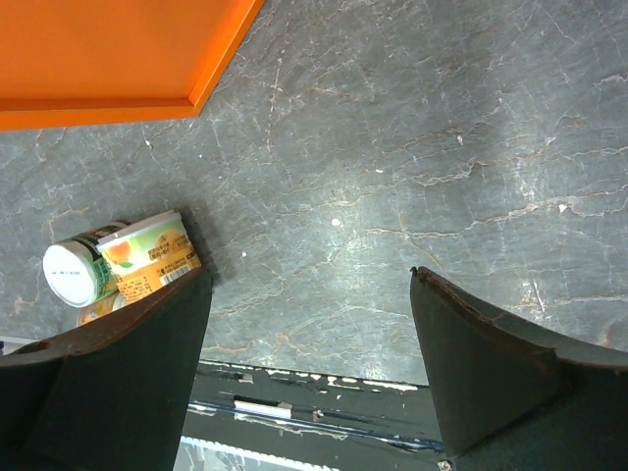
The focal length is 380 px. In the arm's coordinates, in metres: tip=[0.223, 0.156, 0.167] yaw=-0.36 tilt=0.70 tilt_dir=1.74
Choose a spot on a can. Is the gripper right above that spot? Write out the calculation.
Can: at (77, 274)
Spot straight below the gripper: (392, 201)
Error right in the picture ≈ -0.269 m
Error up in the picture ≈ -0.075 m
Picture right, in the arm's axes = (cos(yaw), sin(yaw)) = (cos(-0.36), sin(-0.36)) = (0.936, -0.352)
Picture up, in the arm's axes = (-sin(yaw), cos(yaw)) = (0.352, 0.936)
Move = error right × picture right + error up × picture up = -0.269 × (0.936, -0.352) + (-0.075) × (0.352, 0.936) = (-0.278, 0.024) m
Target = tip + move = (0.223, 0.156) + (-0.278, 0.024) = (-0.055, 0.180) m
Distance to move = √((-0.278)² + 0.024²) = 0.279 m
Lined up (within 0.02 m)? 0.279 ≥ 0.02, so no
